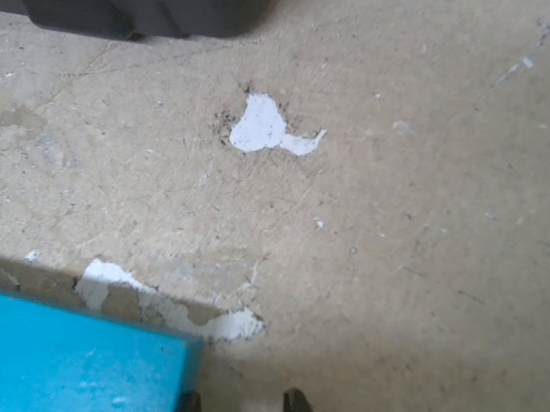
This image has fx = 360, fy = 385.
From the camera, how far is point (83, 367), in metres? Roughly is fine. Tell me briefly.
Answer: Looking through the camera, point (83, 367) is about 0.09 m away.
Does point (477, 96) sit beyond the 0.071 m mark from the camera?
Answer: yes
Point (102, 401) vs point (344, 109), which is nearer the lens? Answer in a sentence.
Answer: Between point (102, 401) and point (344, 109), the one more in the foreground is point (102, 401).
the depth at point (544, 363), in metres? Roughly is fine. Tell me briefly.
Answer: The distance between the lens and point (544, 363) is 0.10 m.
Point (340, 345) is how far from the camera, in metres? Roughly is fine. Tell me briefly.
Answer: The distance between the lens and point (340, 345) is 0.10 m.
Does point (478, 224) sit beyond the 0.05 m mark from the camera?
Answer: yes
